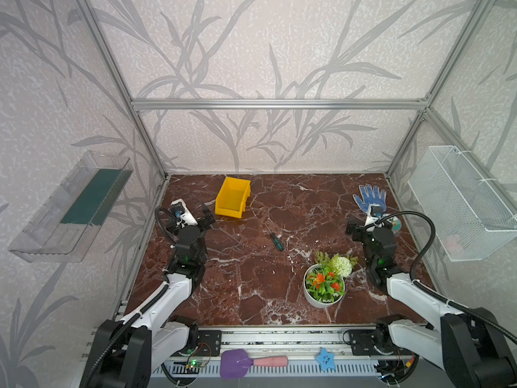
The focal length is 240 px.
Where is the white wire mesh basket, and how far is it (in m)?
(467, 226), 0.784 m
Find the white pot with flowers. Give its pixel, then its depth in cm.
(323, 282), 68.9 cm
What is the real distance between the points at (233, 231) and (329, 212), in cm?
43.7
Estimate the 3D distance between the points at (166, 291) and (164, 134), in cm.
78.5
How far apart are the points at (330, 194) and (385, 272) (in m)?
0.557
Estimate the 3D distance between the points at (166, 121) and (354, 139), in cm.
86.2
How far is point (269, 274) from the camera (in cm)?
90.4
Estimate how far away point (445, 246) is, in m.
0.751
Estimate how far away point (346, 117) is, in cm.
104.5
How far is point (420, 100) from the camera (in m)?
0.955
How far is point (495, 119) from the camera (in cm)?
71.2
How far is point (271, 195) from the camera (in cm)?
115.0
